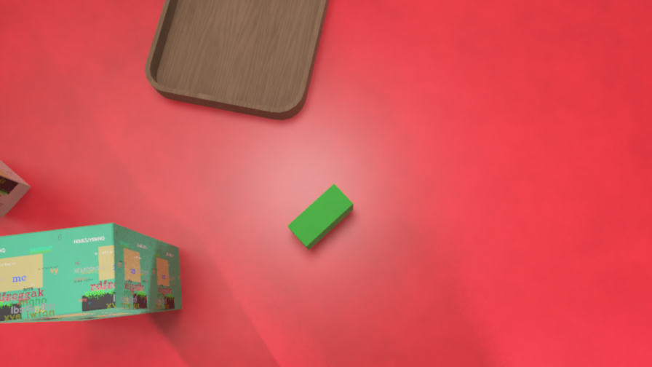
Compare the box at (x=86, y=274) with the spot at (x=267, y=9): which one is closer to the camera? Pretty sure it's the box at (x=86, y=274).
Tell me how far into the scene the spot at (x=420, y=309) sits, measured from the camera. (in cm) Approximately 54.1 cm.
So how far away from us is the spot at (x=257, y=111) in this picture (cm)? 57.7 cm from the camera.
